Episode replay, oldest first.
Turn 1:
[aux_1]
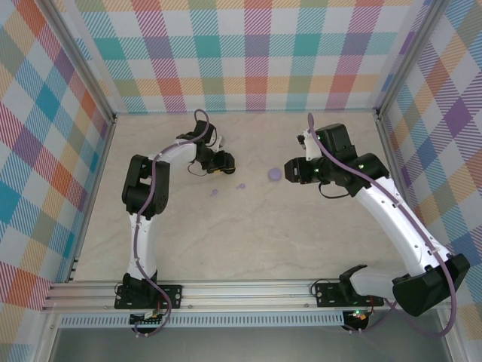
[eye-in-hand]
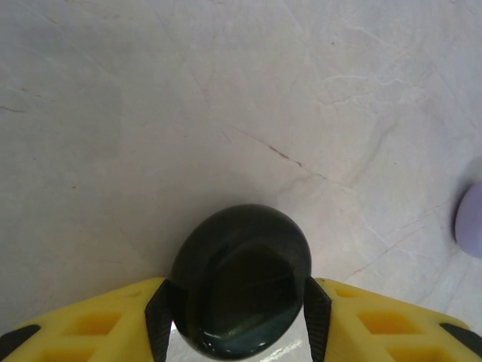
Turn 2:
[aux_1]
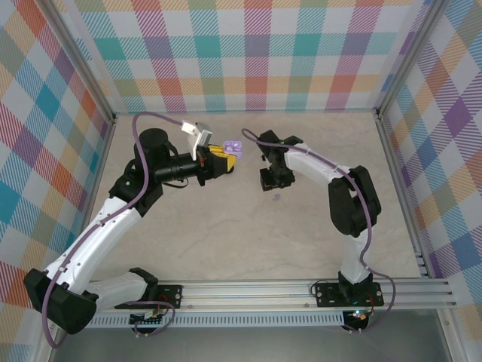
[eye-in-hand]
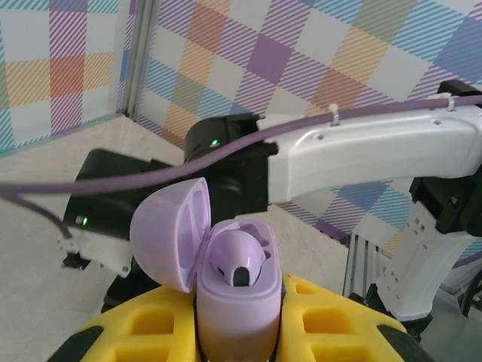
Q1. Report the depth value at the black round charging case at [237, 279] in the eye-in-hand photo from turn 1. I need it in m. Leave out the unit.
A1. 0.077

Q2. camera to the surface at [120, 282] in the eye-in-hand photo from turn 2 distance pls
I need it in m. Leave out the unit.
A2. 0.295

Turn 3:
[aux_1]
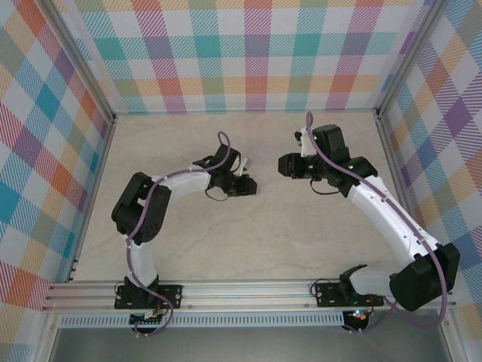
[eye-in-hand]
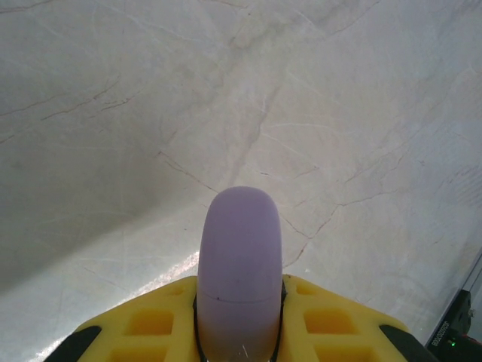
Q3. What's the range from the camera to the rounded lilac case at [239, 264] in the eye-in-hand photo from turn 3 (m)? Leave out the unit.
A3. 0.063

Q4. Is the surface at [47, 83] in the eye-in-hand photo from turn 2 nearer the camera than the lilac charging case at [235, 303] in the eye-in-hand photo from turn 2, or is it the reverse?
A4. lilac charging case at [235, 303] in the eye-in-hand photo from turn 2

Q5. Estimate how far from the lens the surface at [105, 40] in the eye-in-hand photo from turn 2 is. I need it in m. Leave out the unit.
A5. 0.692

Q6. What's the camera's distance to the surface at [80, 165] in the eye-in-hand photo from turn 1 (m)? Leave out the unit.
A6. 0.076

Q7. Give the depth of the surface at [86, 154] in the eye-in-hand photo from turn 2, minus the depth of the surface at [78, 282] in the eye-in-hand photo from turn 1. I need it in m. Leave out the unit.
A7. 0.576

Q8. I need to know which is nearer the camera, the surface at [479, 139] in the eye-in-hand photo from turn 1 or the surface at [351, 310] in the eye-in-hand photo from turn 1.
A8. surface at [351, 310] in the eye-in-hand photo from turn 1

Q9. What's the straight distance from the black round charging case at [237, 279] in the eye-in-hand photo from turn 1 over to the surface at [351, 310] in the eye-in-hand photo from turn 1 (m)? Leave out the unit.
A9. 0.028

